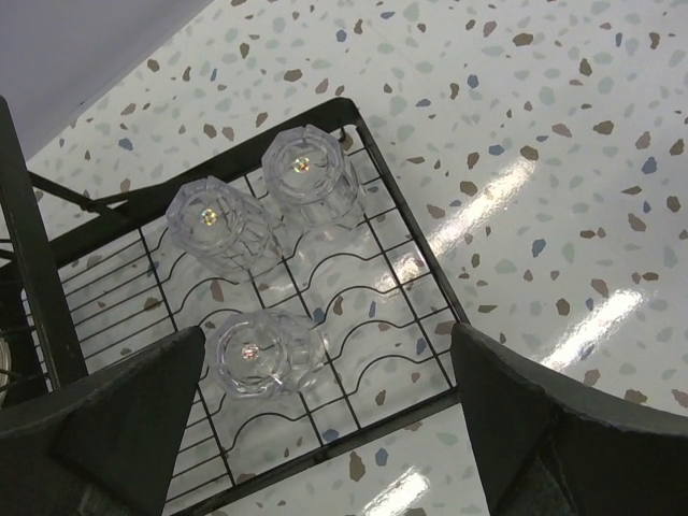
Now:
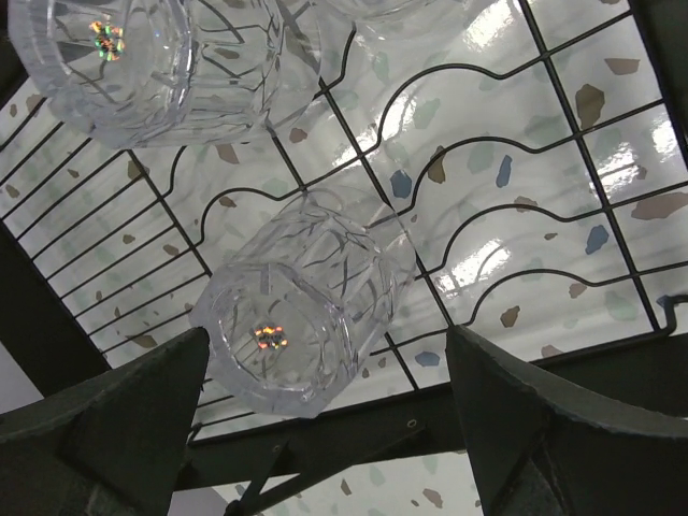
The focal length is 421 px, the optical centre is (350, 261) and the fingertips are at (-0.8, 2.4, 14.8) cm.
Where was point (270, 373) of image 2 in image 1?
[245, 373]
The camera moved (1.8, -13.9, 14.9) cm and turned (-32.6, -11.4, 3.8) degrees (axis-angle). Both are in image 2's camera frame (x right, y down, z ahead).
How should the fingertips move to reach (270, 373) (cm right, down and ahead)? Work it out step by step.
In image 1: (245, 373)
Lens distortion: small
With the camera's turn undone = (245, 373) rotated by (32.6, 11.4, -3.8) degrees = (332, 130)
Disparity in y = 130 - 373 = -243 px
Pixels from centre = 130 - 261 = -131 px
Depth = (focal length · move down - pixels from centre · move ahead) / disparity = (421 · (-13.9) - (-131) · 14.9) / (-243) = (-5851.9 - (-1951.9)) / (-243) = -3900 / (-243) = 16.0 cm
Right of the camera = (x - centre x) · depth / focal length = (270 - 350) · 16.0 / 421 = -3.0 cm
Down from the camera = (y - centre y) · depth / focal length = (373 - 261) · 16.0 / 421 = 4.3 cm
Offset = (right, down, depth) - fingertips = (-3.0, 4.3, 16.0) - (-0.8, 2.4, 14.8) = (-2.2, 1.9, 1.2) cm
Would closing now pinch that exact spot? no
